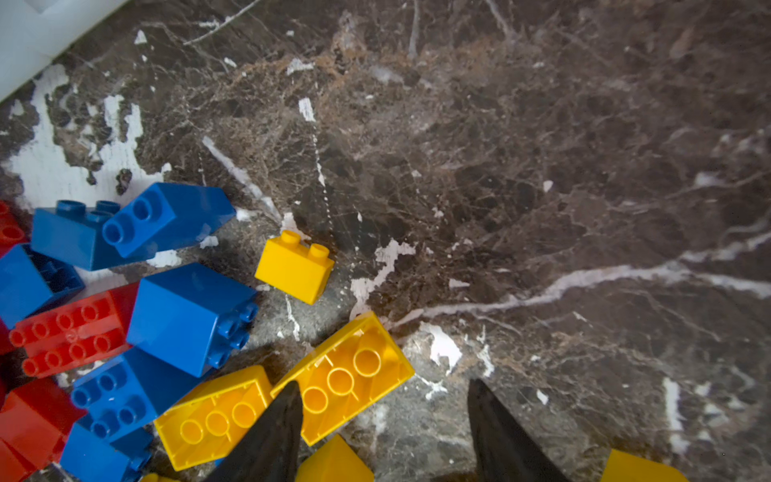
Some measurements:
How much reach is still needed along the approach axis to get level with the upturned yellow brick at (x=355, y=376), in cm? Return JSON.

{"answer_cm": 2.7}

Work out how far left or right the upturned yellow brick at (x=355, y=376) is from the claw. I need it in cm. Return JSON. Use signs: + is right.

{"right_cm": -1.4}

